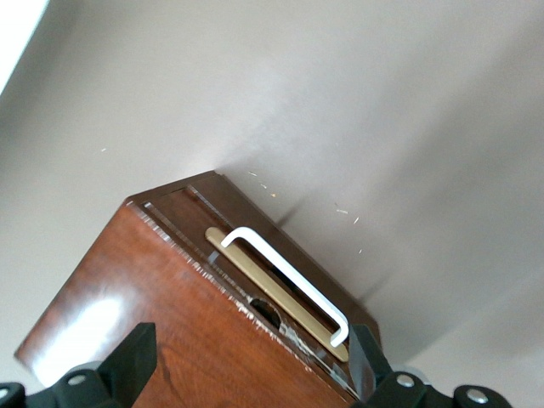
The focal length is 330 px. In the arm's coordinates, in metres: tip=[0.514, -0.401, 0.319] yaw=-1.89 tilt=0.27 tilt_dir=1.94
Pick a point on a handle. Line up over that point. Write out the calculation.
Handle: at (289, 277)
Going straight down, the gripper lands at: (315, 192)
Error right in the image ≈ -0.011 m
Error up in the image ≈ -0.054 m
Image right, in the arm's axes = (cos(yaw), sin(yaw)) = (cos(-1.89), sin(-1.89)) = (-0.314, -0.949)
Image up, in the arm's axes = (-sin(yaw), cos(yaw)) = (0.949, -0.314)
Move = error right × image right + error up × image up = -0.011 × (-0.314, -0.949) + (-0.054) × (0.949, -0.314) = (-0.048, 0.027) m
Target = tip + move = (0.514, -0.401) + (-0.048, 0.027) = (0.466, -0.374) m
Length of the move = √((-0.048)² + 0.027²) = 0.055 m
Already lined up (within 0.02 m)? 0.055 ≥ 0.02, so no
